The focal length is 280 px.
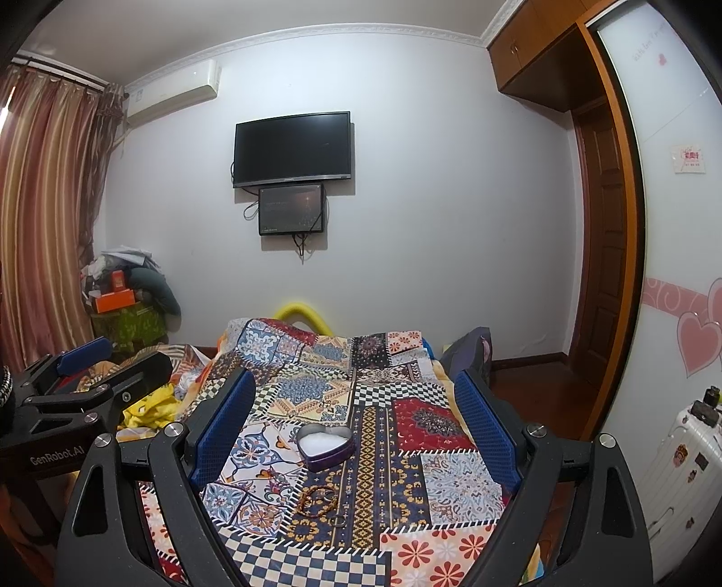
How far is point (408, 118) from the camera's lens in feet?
4.836

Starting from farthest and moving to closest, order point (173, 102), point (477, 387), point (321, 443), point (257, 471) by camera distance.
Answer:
point (173, 102) → point (321, 443) → point (257, 471) → point (477, 387)

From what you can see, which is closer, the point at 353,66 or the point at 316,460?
the point at 316,460

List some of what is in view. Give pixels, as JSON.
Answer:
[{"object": "small ring", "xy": [337, 520]}]

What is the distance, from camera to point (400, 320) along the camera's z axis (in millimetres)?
1751

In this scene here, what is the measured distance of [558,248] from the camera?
1.617 meters

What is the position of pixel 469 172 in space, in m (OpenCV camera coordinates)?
(0.751, -0.803, 1.537)

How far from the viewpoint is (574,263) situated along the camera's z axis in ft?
5.368

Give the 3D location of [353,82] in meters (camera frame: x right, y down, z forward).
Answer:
(0.012, -1.409, 1.423)

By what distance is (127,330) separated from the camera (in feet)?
4.355

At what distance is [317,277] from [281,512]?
1476mm

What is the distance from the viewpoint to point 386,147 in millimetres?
1522

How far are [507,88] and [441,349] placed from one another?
1.944 metres

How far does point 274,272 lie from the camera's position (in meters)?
1.699

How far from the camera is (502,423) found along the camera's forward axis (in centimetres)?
7.8

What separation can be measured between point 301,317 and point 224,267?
0.617 metres

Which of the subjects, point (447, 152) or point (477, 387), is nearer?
point (477, 387)

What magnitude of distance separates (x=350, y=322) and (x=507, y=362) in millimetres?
1228
